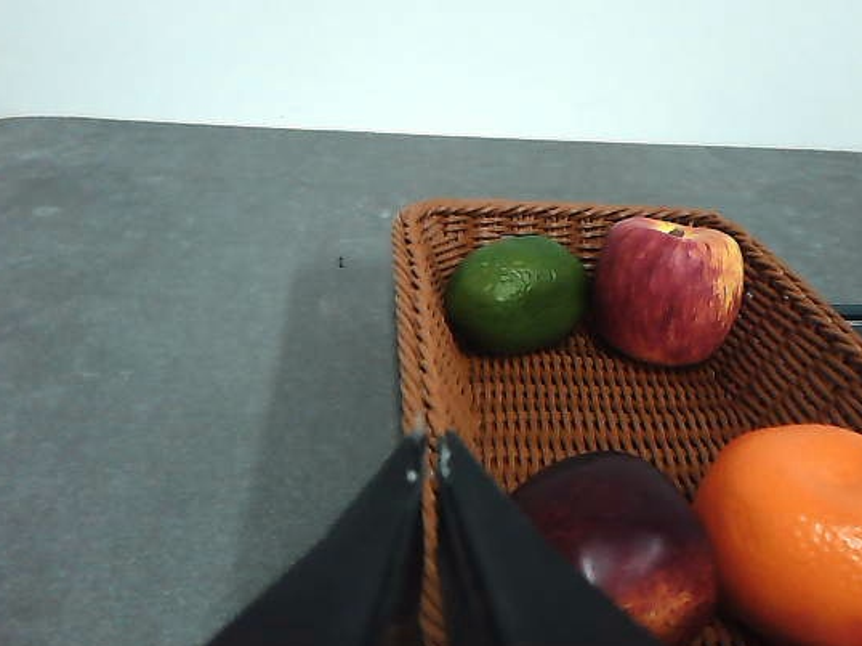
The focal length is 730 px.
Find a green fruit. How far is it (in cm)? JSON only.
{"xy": [518, 290], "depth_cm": 34.3}
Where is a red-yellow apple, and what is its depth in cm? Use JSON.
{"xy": [667, 278], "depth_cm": 33.7}
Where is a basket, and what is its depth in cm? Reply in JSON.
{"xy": [792, 363], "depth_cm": 32.9}
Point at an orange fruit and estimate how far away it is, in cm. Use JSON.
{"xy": [813, 510], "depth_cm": 21.2}
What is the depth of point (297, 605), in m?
0.076
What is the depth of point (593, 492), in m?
0.210
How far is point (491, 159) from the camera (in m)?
0.687
